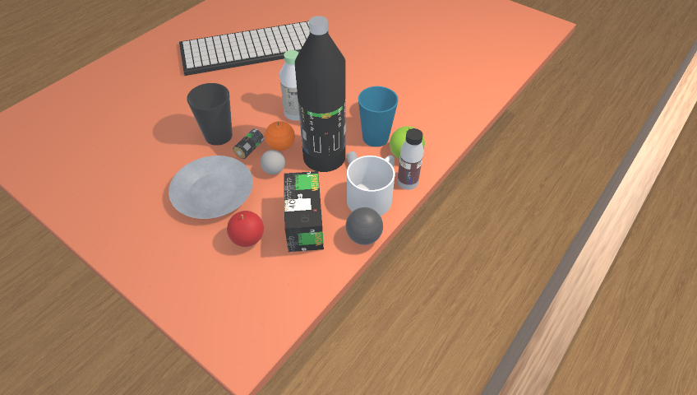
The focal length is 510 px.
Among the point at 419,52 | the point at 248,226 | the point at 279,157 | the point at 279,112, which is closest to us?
the point at 248,226

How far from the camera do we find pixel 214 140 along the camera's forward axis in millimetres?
1055

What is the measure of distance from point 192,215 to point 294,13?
0.72 m

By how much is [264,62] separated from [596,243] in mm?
1045

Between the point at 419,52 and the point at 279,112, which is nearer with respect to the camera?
the point at 279,112

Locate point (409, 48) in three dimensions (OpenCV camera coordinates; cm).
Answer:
(15.7, -38.2, 129.5)

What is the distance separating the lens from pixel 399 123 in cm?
111.7

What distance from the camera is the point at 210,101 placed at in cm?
105.7

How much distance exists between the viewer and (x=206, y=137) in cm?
105.3

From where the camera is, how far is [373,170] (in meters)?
0.97

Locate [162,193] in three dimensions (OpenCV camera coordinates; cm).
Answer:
(-36.2, -0.7, 98.5)

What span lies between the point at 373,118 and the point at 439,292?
0.88m

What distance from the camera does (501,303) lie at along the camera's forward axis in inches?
65.79

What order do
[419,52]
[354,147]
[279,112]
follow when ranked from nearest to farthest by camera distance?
[354,147] < [279,112] < [419,52]

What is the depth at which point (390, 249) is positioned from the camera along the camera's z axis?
180.2 centimetres

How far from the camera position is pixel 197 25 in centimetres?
135.4

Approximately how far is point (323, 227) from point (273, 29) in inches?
25.16

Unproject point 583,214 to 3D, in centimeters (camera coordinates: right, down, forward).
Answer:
(88.4, 6.3, 190.7)

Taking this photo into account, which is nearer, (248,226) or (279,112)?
(248,226)

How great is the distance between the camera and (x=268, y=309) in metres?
0.83

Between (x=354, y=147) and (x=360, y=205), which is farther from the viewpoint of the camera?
(x=354, y=147)

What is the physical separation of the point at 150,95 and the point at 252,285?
576 millimetres

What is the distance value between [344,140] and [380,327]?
81.7cm
